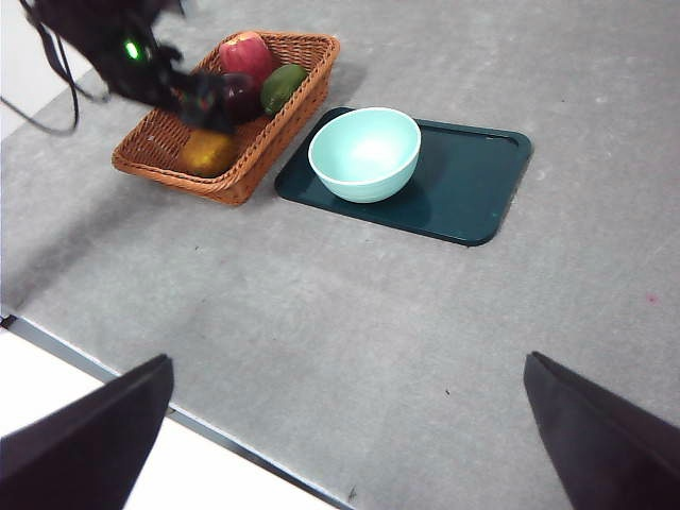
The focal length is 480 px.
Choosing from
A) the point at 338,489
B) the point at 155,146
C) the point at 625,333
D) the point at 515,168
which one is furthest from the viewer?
the point at 155,146

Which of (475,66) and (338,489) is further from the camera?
(475,66)

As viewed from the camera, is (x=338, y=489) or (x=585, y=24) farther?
(x=585, y=24)

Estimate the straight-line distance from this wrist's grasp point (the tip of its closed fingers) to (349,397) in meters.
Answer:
0.297

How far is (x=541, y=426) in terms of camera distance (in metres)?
0.113

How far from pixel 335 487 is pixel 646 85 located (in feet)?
1.805

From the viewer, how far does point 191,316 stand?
491 mm

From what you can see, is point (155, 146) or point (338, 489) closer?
point (338, 489)

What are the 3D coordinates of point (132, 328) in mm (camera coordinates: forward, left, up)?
(497, 223, -78)

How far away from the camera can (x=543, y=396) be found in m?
0.111

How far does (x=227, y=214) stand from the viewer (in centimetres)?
57.2

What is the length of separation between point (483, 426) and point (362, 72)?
51.4 centimetres

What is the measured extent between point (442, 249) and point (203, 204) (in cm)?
30.0

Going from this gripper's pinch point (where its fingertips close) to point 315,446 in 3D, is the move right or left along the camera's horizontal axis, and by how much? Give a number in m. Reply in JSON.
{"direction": "left", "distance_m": 0.028}

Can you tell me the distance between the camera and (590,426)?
0.094 metres

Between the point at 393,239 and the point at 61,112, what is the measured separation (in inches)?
25.29

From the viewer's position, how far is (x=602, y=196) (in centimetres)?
47.7

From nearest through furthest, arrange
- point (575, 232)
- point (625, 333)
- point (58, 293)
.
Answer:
point (625, 333) → point (575, 232) → point (58, 293)

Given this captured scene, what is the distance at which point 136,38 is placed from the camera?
1.481 feet

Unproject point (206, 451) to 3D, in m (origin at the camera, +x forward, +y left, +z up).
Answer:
(0.405, 0.119, -0.166)

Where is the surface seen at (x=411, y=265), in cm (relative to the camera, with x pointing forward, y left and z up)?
(47.4, -6.3, -1.1)

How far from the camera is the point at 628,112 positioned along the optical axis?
538 mm

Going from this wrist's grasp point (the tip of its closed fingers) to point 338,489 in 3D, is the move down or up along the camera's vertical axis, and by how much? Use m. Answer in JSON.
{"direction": "down", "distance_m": 0.149}

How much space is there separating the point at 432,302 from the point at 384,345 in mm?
62

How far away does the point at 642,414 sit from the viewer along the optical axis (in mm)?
89

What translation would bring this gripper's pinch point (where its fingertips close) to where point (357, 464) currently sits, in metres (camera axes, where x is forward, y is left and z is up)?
(0.249, -0.006, -0.134)

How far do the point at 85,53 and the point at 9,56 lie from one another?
1.533ft
